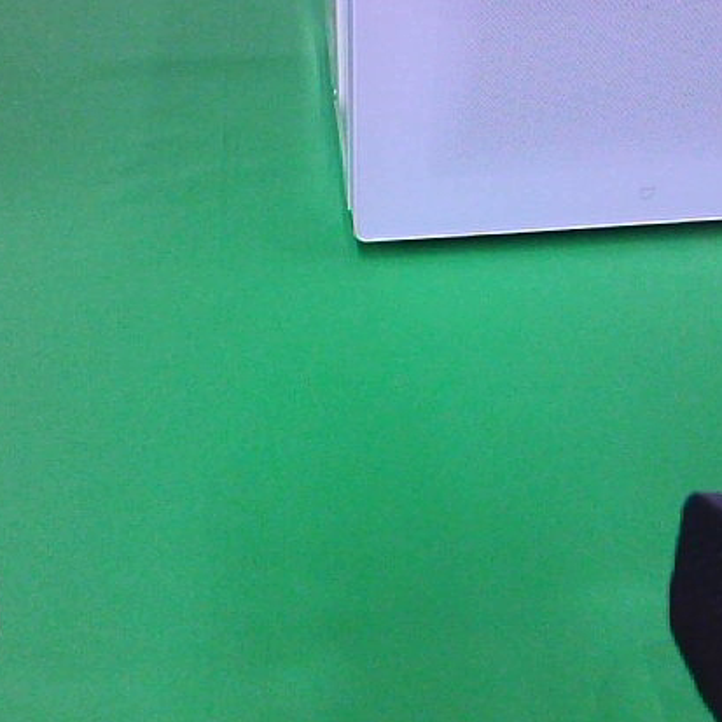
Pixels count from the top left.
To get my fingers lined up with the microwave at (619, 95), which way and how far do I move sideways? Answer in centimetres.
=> right 15.6 centimetres
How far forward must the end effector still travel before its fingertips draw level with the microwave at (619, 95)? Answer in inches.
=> 14.7 inches
